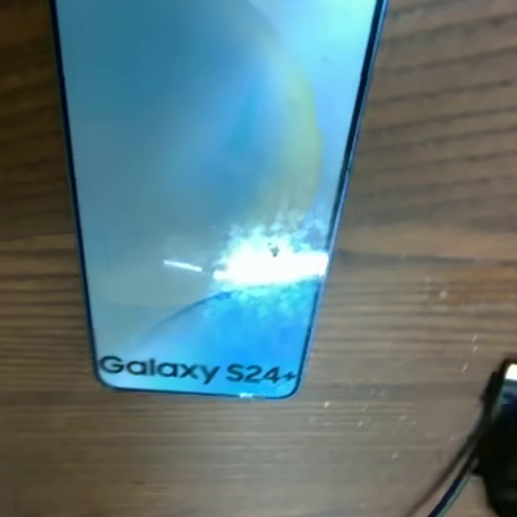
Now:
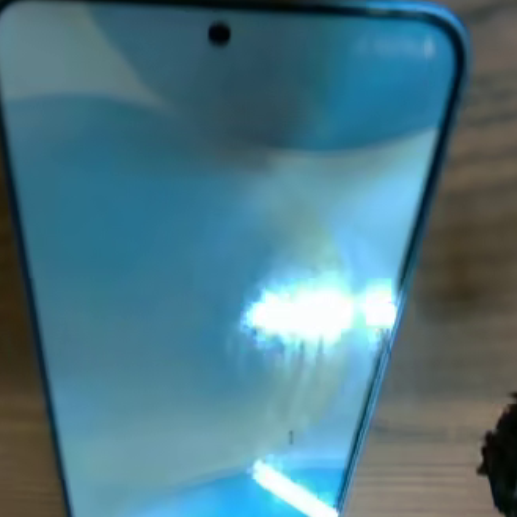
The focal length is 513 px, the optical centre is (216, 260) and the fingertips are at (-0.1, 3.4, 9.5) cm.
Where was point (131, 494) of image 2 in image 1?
[141, 322]
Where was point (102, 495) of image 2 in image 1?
[119, 320]
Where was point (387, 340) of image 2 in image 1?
[347, 163]
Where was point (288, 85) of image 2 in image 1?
out of view
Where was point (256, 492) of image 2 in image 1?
[246, 313]
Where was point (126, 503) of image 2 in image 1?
[136, 332]
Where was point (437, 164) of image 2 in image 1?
[379, 8]
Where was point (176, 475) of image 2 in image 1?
[178, 299]
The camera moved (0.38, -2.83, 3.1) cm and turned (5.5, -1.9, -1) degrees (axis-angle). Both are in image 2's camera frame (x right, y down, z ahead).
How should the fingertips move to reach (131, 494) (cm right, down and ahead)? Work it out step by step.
Match in image 1: (141, 322)
Lens distortion: small
With the camera's turn undone = (141, 322) rotated by (-5.5, 1.9, 1) degrees = (156, 371)
Disparity in y = 371 - 494 = -123 px
Pixels from centre = 371 - 260 = 111 px
Depth = (focal length * move down - pixels from centre * move ahead) / disparity = (513 * (-2.83) - 111 * 3.1) / (-123) = (-1451.79 - 344.1) / (-123) = -1795.89 / (-123) = 14.6 cm
Right of the camera = (x - centre x) * depth / focal length = (131 - 216) * 14.6 / 513 = -2.4 cm
Down from the camera = (y - centre y) * depth / focal length = (494 - 260) * 14.6 / 513 = 6.7 cm
From the fingertips = (right, down, depth) - fingertips = (-2.4, 6.7, 14.6) - (-0.1, 3.4, 9.5) = (-2.3, 3.3, 5.1) cm
Between the fingers? no
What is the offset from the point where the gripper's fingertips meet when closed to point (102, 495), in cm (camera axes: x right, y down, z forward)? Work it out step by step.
Match in image 1: (119, 320)
Lens distortion: small
With the camera's turn undone = (119, 320) rotated by (-5.5, 1.9, 1) degrees = (134, 369)
Disparity in y = 369 - 495 = -126 px
Pixels from centre = 369 - 260 = 109 px
Depth = (focal length * move down - pixels from centre * move ahead) / disparity = (513 * (-2.83) - 109 * 3.1) / (-126) = (-1451.79 - 337.9) / (-126) = -1789.69 / (-126) = 14.2 cm
Right of the camera = (x - centre x) * depth / focal length = (102 - 216) * 14.2 / 513 = -3.2 cm
Down from the camera = (y - centre y) * depth / focal length = (495 - 260) * 14.2 / 513 = 6.5 cm
From the fingertips = (right, down, depth) - fingertips = (-3.2, 6.5, 14.2) - (-0.1, 3.4, 9.5) = (-3.1, 3.1, 4.7) cm
Between the fingers? no
